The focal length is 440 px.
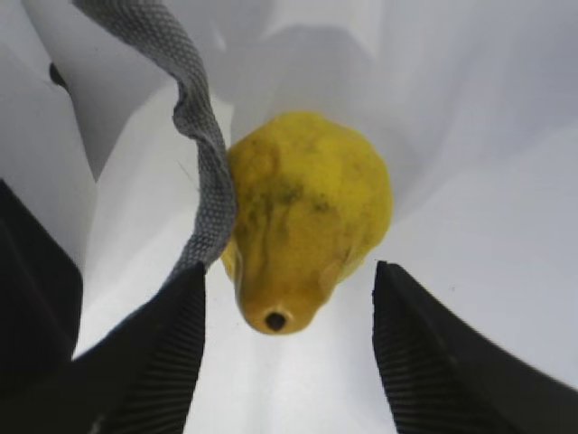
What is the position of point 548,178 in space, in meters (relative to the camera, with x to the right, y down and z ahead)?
(0.113, -0.009, 0.195)

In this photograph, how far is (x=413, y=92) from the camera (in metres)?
0.19

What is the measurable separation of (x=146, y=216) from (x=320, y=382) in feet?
0.40

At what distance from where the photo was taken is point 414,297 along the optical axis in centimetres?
9.7

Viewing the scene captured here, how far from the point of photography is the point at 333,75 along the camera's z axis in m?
0.19

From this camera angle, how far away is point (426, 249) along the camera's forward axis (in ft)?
0.68

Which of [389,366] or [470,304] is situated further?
[470,304]

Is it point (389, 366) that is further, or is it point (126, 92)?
point (126, 92)

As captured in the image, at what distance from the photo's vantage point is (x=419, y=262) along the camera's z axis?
0.21 metres

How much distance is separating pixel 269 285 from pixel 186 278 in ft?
0.10

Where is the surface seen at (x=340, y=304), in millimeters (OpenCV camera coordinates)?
(24, 51, 217)

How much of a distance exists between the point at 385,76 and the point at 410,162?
3.9 centimetres

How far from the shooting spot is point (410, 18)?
7.14 inches

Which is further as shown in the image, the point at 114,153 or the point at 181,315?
the point at 114,153

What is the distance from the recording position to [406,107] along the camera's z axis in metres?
0.19

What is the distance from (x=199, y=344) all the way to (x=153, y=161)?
11.3 centimetres

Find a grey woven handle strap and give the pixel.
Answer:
(203,173)

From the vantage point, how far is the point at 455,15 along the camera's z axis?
0.18 metres

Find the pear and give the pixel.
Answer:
(307, 212)
